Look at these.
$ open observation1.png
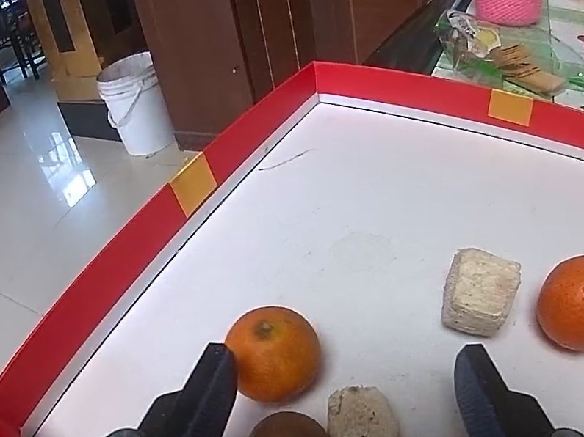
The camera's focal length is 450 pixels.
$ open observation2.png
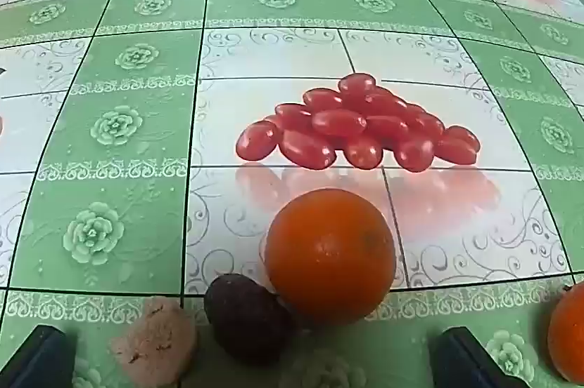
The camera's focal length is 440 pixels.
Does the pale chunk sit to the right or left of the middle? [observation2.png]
left
